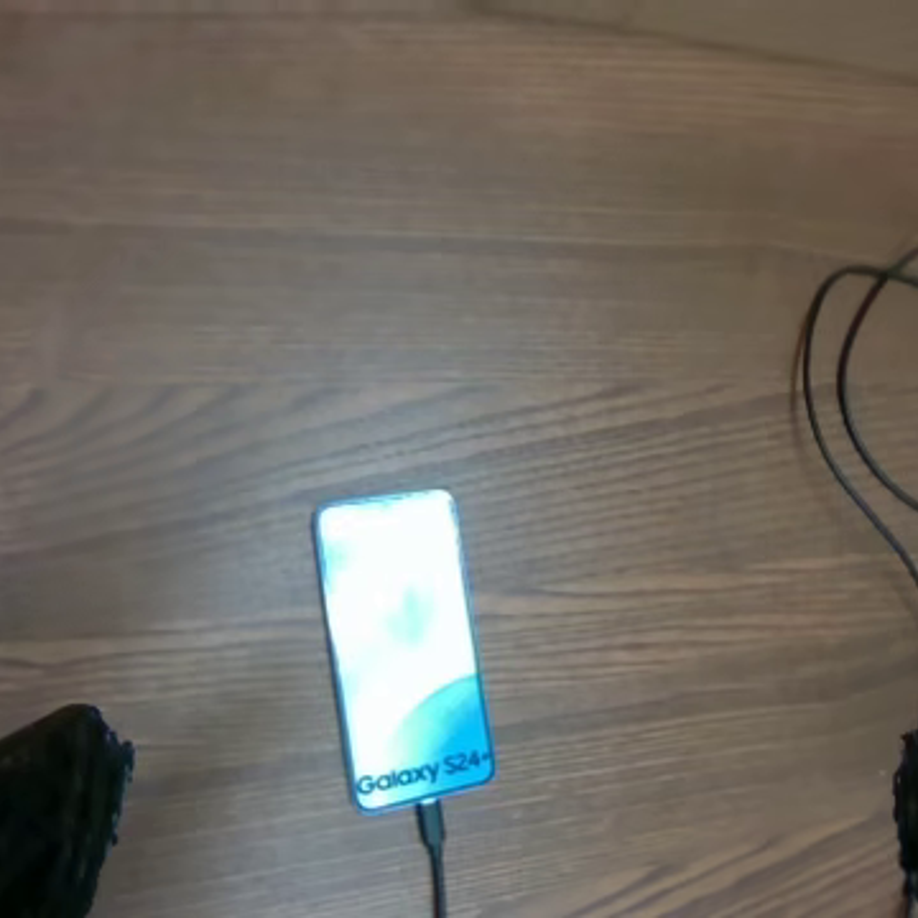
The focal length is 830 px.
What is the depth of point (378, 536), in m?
0.44
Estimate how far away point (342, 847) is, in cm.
41.4
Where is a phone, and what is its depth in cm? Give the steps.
Position in the image: (409, 692)
Endpoints: (379, 498), (426, 798)
Size in pixels = √((426 - 379)² + (798 - 498)²) = 304 px
Real size ≈ 15.7 cm
Depth = focal length · real size / size in pixels = 830 · 15.7 / 304 = 42.9 cm
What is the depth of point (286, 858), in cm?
40.4
